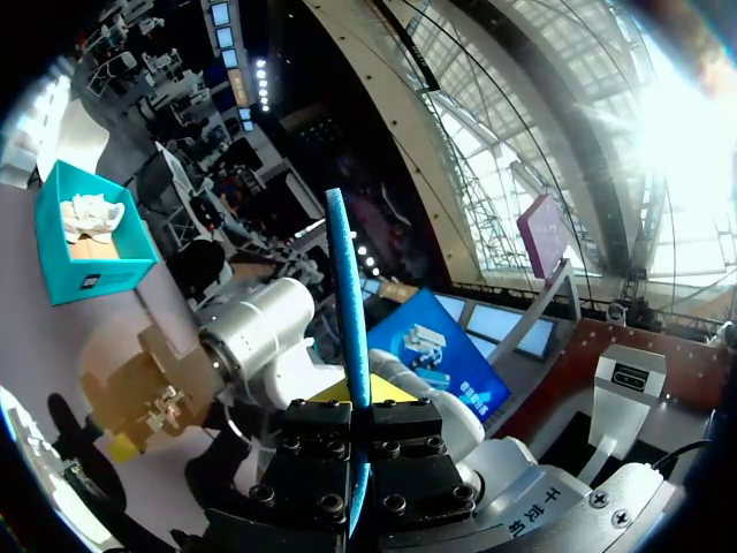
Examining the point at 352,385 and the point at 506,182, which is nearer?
the point at 352,385

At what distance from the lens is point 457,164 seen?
4337 mm

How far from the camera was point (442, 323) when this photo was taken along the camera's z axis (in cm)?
157.0

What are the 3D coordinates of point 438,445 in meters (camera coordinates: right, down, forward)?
(0.023, 0.052, 0.062)

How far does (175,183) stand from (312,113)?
4.31 meters

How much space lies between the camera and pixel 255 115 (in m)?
4.19

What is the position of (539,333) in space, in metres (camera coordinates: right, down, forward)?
(2.104, 0.625, 2.376)

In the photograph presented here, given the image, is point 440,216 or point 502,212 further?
point 440,216

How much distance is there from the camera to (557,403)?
150.3 centimetres

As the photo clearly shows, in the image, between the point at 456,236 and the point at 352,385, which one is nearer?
the point at 352,385

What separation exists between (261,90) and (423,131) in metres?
3.77

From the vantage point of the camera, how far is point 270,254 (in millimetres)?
3965

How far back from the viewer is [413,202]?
5.40 metres

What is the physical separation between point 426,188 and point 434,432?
551.3 centimetres

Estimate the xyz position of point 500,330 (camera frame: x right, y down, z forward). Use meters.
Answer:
(1.847, 0.661, 2.961)

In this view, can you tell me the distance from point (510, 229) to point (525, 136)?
2002mm

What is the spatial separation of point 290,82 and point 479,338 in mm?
6291

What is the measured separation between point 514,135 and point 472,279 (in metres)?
3.60

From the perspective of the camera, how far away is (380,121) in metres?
4.42

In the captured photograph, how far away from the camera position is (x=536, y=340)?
7.659ft

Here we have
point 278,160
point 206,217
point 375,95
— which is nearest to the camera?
point 206,217

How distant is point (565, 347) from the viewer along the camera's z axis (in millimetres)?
1938

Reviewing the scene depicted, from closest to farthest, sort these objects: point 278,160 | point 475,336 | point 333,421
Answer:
point 333,421
point 475,336
point 278,160
